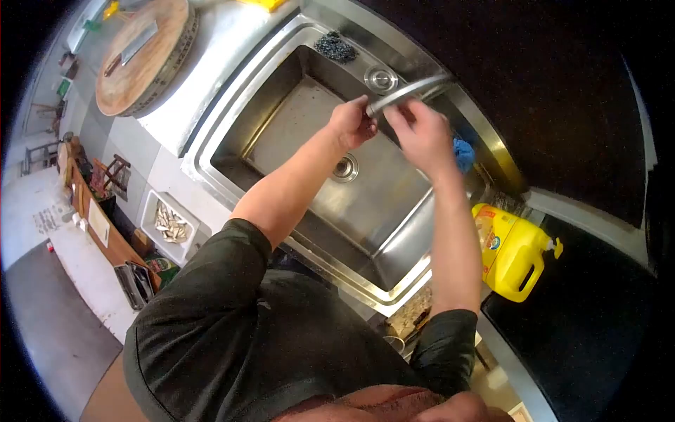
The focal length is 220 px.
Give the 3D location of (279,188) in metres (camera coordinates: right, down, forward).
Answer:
(-0.075, -0.046, 0.318)

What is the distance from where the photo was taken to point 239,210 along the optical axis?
305 mm

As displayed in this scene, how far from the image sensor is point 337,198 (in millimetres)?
785

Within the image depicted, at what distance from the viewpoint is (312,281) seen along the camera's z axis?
47.9 cm

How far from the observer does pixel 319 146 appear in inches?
13.44

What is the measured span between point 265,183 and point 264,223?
63mm

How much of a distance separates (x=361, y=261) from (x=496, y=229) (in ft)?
1.838

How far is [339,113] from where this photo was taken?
351mm

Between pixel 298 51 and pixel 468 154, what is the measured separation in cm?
60.5

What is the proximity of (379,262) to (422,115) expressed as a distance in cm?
58.8

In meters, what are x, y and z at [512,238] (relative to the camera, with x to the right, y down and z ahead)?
(0.419, 0.044, 0.365)

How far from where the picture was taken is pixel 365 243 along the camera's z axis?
2.737ft

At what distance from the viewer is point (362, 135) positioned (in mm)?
394

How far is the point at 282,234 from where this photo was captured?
0.326 m

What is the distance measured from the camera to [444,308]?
0.286 m

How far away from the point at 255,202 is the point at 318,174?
108 millimetres

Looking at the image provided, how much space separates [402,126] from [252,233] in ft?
0.830

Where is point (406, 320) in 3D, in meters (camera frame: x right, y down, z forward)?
(0.263, 0.350, 0.660)
